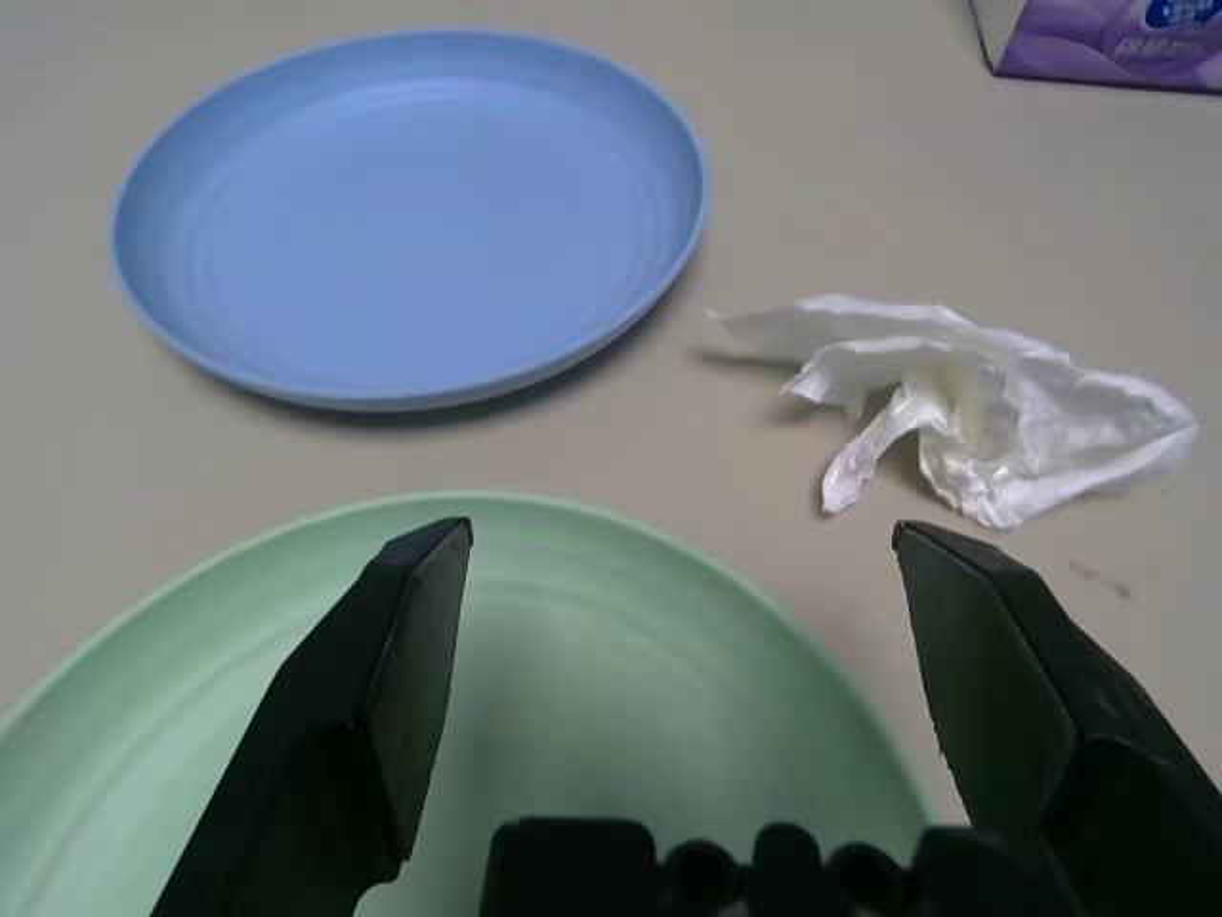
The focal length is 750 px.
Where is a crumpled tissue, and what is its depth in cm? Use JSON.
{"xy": [993, 413], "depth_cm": 18.4}
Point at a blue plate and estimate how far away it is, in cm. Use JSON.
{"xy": [413, 220], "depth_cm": 26.4}
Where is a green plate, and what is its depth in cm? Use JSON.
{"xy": [573, 688], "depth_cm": 17.4}
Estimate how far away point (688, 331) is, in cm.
24.1
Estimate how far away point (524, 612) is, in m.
0.18
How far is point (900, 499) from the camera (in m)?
0.21
